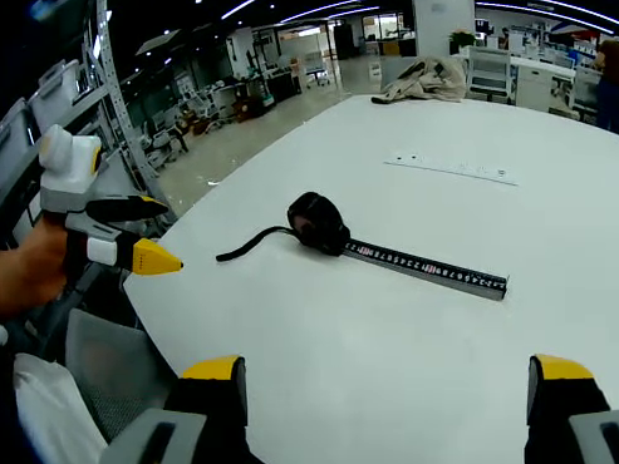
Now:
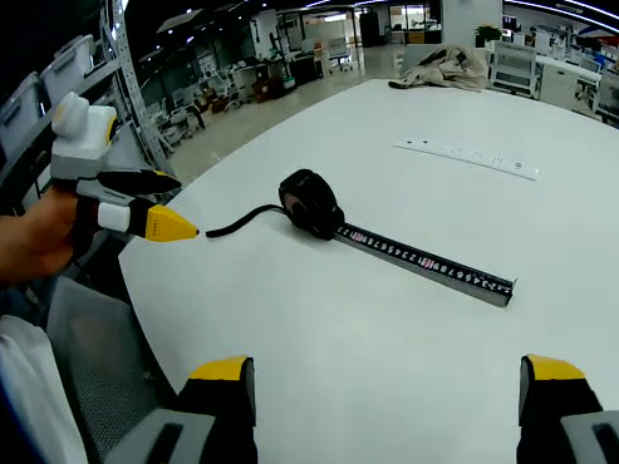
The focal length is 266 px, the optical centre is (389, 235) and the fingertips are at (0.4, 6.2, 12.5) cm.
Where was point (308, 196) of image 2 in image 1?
[318, 217]
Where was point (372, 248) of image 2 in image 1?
[378, 260]
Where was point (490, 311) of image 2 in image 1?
[488, 307]
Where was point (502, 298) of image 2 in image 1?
[498, 293]
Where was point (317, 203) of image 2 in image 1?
[327, 224]
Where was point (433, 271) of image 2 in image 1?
[436, 275]
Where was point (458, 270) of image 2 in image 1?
[458, 272]
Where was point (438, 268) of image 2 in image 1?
[440, 273]
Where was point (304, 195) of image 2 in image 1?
[314, 216]
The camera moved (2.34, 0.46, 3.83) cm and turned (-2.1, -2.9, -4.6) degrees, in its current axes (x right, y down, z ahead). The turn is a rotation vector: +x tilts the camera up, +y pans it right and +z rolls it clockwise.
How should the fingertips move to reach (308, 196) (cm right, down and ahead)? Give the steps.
In image 1: (318, 217)
Lens distortion: small
Without the rotation = (318, 217) rotated by (2.1, 2.9, 4.6) degrees = (334, 202)
Shift in x = 334 - 308 = 26 px
Pixels from centre = 334 - 389 = -55 px
Depth = (focal length * move right - pixels from centre * move ahead) / shift = (266 * 2.34 - (-55) * 3.83) / 26 = (622.44 - (-210.65)) / 26 = 833.09 / 26 = 32.0 cm
Right of the camera: about -10.2 cm
Down from the camera: about -5.0 cm
From the fingertips = (right, down, depth) - fingertips = (-10.2, -5.0, 32.0) - (0.4, 6.2, 12.5) = (-10.6, -11.2, 19.5) cm
Between the fingers? no
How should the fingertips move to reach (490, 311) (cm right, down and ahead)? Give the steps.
In image 1: (488, 307)
Lens distortion: small
Without the rotation = (488, 307) rotated by (2.1, 2.9, 4.6) degrees = (497, 306)
Shift in x = 497 - 490 = 7 px, too small to triangulate
Depth: about 26.4 cm
Right of the camera: about 10.9 cm
Down from the camera: about 8.2 cm
From the fingertips = (right, down, depth) - fingertips = (10.9, 8.2, 26.4) - (0.4, 6.2, 12.5) = (10.5, 2.0, 13.9) cm
Between the fingers? no
